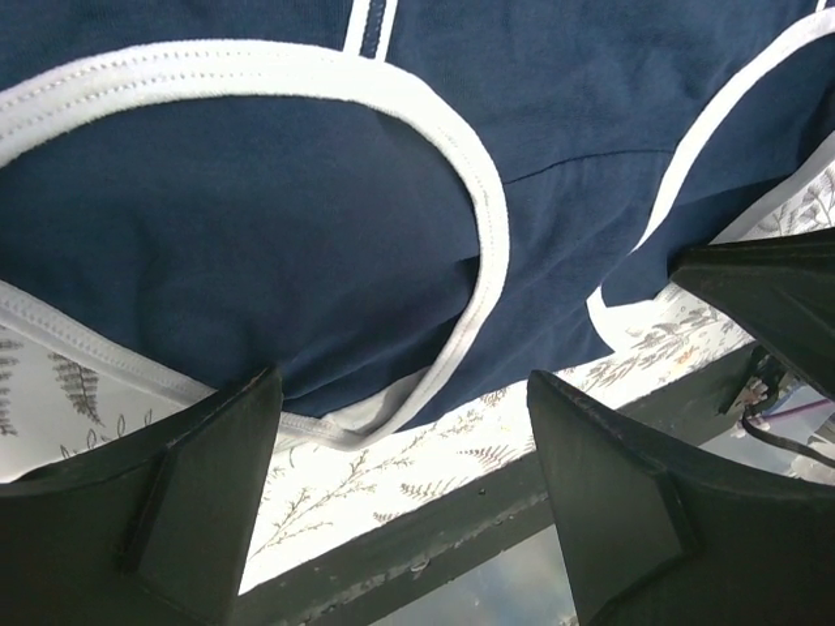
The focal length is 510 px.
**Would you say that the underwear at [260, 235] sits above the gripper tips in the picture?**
yes

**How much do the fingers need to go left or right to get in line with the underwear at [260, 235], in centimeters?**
left: 3.2 centimeters

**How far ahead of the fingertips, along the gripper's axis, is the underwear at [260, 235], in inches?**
approximately 0.3 inches

